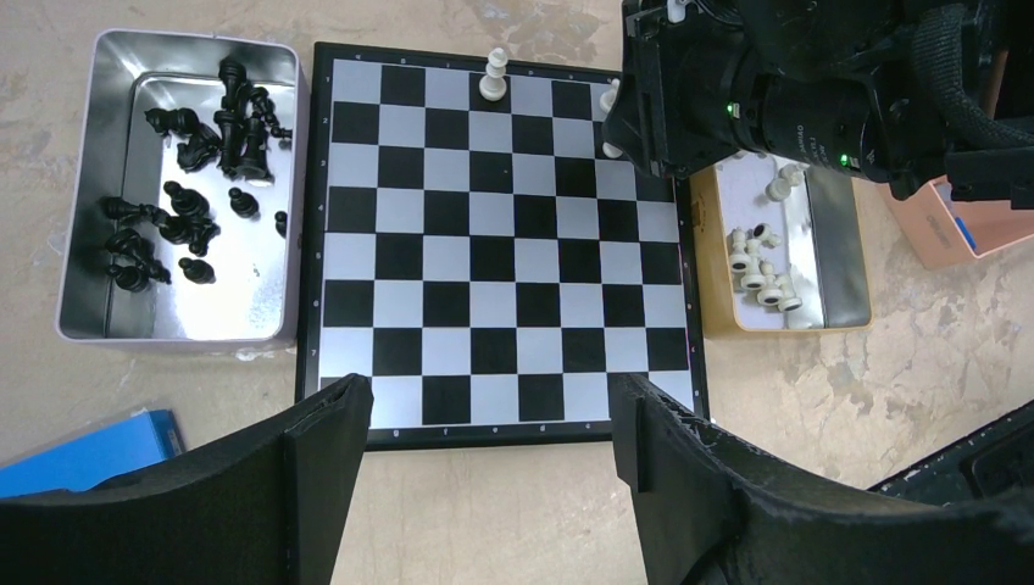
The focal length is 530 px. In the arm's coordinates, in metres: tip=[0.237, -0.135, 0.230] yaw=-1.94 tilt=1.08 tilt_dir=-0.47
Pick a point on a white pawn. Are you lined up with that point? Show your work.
White pawn: at (493, 84)
Going straight down, the gripper lands at: (453, 408)
Error right in the image ≈ 0.020 m
Error up in the image ≈ 0.229 m
Image right, in the arm's axes = (cos(yaw), sin(yaw)) = (cos(-1.94), sin(-1.94)) = (-0.361, -0.933)
Image up, in the arm's axes = (-sin(yaw), cos(yaw)) = (0.933, -0.361)
Move = error right × image right + error up × image up = 0.020 × (-0.361, -0.933) + 0.229 × (0.933, -0.361) = (0.206, -0.101) m
New position = tip + move = (0.237, -0.135) + (0.206, -0.101) = (0.443, -0.236) m
Distance to move = √(0.206² + (-0.101)²) = 0.229 m
Lined up (within 0.02 m)? 0.229 ≥ 0.02, so no
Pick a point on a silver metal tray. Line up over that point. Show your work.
Silver metal tray: at (156, 67)
Going straight down, the gripper lands at: (453, 408)
Error right in the image ≈ -0.205 m
Error up in the image ≈ 0.220 m
Image right, in the arm's axes = (cos(yaw), sin(yaw)) = (cos(-1.94), sin(-1.94)) = (-0.361, -0.933)
Image up, in the arm's axes = (-sin(yaw), cos(yaw)) = (0.933, -0.361)
Move = error right × image right + error up × image up = -0.205 × (-0.361, -0.933) + 0.220 × (0.933, -0.361) = (0.279, 0.112) m
New position = tip + move = (0.237, -0.135) + (0.279, 0.112) = (0.516, -0.023) m
Distance to move = √(0.279² + 0.112²) = 0.301 m
Lined up before moving (within 0.02 m)? 0.301 ≥ 0.02, so no
